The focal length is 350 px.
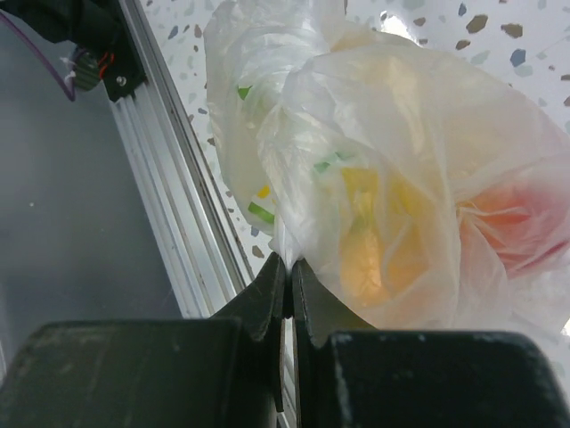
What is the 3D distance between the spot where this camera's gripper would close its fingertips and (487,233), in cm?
20.3

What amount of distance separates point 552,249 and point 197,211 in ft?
1.232

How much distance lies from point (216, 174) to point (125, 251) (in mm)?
188

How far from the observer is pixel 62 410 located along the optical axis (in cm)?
2.9

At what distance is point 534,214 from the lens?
286mm

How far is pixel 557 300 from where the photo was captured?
0.942 ft

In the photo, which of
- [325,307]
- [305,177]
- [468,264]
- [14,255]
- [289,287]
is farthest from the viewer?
[14,255]

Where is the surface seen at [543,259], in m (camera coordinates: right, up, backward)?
(0.208, -0.033, -0.286)

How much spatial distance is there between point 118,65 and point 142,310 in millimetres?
355

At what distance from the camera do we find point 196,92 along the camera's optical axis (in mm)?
461

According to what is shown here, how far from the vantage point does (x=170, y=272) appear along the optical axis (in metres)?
0.463

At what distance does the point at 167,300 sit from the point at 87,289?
0.162 meters

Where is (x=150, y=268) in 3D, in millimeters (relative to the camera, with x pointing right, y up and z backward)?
(-195, -68, -479)

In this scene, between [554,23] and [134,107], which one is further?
[134,107]

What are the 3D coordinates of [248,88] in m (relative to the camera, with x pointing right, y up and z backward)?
(-0.020, 0.062, -0.165)

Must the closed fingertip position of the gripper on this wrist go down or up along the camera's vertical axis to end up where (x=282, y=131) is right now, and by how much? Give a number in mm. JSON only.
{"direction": "up", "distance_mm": 57}

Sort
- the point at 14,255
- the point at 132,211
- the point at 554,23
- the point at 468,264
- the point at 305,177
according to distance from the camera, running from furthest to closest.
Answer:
the point at 14,255
the point at 132,211
the point at 554,23
the point at 468,264
the point at 305,177

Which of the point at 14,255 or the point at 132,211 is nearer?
the point at 132,211

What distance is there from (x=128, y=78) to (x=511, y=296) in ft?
1.767

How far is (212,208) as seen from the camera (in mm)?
441

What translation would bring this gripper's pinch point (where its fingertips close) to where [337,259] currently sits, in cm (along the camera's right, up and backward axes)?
(2.1, 0.1, -0.4)

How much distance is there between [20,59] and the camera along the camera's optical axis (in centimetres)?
63.4

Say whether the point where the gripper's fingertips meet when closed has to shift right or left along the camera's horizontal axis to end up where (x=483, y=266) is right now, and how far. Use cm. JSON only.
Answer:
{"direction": "right", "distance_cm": 15.2}

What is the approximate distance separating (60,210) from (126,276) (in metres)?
0.185

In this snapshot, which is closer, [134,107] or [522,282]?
[522,282]

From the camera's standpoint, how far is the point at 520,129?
0.295 meters

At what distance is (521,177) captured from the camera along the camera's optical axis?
0.287 m
